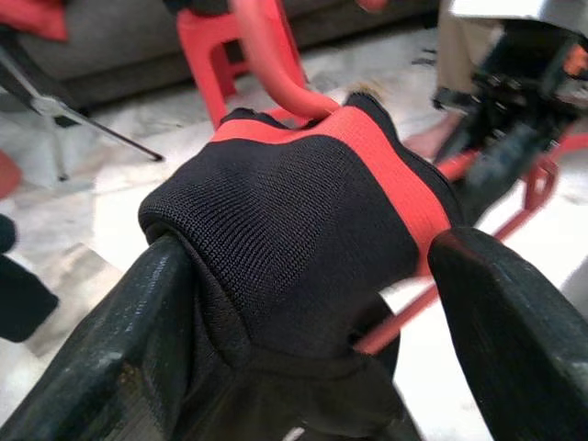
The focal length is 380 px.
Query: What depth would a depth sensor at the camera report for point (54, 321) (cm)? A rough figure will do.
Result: Approximately 102 centimeters
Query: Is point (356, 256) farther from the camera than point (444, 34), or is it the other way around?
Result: Point (444, 34)
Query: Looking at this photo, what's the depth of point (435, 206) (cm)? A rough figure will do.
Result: Approximately 11 centimeters
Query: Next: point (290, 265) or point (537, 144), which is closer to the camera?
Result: Point (290, 265)
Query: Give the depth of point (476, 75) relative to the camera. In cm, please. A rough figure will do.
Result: Approximately 21 centimeters
